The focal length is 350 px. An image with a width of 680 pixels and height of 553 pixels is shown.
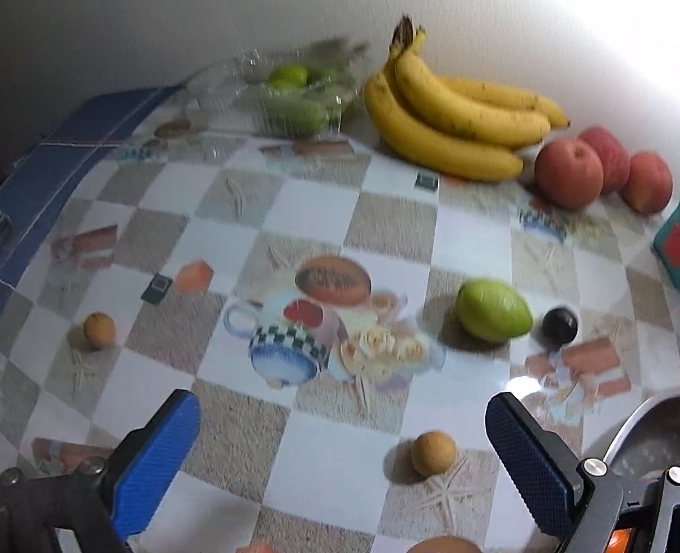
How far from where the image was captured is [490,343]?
219mm

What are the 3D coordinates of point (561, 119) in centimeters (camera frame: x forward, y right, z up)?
(28.8, 23.9, 17.2)

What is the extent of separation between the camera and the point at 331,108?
314 mm

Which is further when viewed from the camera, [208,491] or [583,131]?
[583,131]

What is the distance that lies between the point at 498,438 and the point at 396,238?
0.19m

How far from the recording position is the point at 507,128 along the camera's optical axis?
0.27m

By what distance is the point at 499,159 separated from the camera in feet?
0.94

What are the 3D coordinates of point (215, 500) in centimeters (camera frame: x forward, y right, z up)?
(16.2, -7.4, -13.1)

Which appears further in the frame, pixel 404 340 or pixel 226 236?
pixel 226 236

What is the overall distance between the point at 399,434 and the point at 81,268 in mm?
298

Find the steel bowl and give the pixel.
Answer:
(671, 416)

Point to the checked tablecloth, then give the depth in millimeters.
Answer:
(323, 464), 178 millimeters

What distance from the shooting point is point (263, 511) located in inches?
6.32

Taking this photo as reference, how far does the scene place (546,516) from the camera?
59 millimetres

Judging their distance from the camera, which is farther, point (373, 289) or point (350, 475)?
point (373, 289)

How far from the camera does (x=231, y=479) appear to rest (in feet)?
0.56

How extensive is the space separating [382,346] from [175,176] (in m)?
0.26

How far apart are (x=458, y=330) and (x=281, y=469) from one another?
0.476 feet

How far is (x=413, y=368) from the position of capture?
0.688 ft
